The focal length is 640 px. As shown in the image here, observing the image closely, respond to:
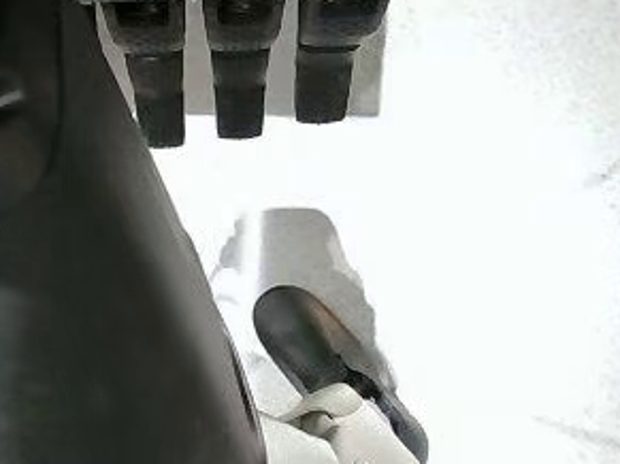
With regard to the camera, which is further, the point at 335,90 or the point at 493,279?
the point at 493,279

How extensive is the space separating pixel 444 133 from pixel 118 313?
582 millimetres

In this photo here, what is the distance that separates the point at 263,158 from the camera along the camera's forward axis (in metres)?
0.647

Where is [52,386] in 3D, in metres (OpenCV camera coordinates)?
(-0.028, 0.017, 0.067)

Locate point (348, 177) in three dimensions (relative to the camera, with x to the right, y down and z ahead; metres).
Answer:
(0.034, -0.051, 0.632)

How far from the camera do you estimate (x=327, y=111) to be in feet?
0.555

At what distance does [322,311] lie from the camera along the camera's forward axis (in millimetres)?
605

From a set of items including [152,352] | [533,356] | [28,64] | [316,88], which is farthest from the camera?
[533,356]

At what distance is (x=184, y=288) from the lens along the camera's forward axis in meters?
0.077

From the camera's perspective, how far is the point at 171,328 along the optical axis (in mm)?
75

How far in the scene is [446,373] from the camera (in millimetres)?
615

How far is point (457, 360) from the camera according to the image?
61.4 centimetres

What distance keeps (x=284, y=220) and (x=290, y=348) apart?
129 mm

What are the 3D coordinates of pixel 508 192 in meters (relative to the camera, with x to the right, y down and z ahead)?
(0.169, -0.034, 0.615)

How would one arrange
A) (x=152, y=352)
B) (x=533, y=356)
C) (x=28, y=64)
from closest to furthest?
(x=28, y=64)
(x=152, y=352)
(x=533, y=356)

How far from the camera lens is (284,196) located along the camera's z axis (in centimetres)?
64.1

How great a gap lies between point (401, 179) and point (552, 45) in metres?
0.168

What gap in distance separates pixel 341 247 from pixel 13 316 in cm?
57.2

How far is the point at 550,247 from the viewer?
0.611 meters

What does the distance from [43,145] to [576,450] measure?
63.5cm

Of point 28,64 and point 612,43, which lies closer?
point 28,64

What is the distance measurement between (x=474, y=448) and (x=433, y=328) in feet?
0.363

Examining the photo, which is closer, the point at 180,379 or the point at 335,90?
the point at 180,379
